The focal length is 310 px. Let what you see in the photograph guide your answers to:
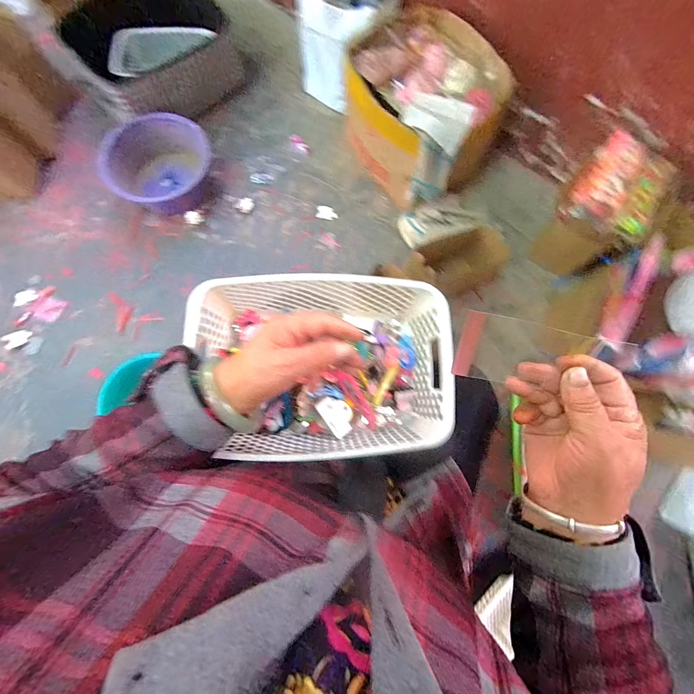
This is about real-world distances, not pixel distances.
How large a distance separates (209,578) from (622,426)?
28.6cm

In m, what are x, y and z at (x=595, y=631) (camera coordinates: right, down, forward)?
(0.169, 0.194, 0.209)

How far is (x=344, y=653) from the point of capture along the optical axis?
0.566 feet

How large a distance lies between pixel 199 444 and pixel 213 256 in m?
0.776

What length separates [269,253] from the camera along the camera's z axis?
90.6 cm

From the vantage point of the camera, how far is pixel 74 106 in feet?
3.506

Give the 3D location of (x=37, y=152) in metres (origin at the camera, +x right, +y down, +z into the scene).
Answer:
(-0.986, -0.620, 0.974)

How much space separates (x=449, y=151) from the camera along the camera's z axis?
0.726 metres

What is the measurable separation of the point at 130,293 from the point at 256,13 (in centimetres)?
123.9

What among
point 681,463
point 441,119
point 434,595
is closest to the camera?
point 434,595

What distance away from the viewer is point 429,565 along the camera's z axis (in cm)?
24.1

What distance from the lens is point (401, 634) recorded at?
6.36 inches

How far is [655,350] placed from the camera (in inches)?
22.49

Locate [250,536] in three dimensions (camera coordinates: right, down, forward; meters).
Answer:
(-0.064, 0.125, 0.202)

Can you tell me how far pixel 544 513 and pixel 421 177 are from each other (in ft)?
2.587

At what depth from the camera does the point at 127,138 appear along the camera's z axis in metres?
0.868

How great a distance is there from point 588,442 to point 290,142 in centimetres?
112.7

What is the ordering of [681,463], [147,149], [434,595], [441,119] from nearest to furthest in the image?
[434,595] < [441,119] < [681,463] < [147,149]

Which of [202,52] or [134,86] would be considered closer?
[134,86]

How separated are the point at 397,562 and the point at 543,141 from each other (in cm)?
119.9

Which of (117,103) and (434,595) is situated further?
(117,103)

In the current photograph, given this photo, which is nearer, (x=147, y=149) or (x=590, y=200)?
(x=590, y=200)

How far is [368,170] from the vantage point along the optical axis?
909 mm
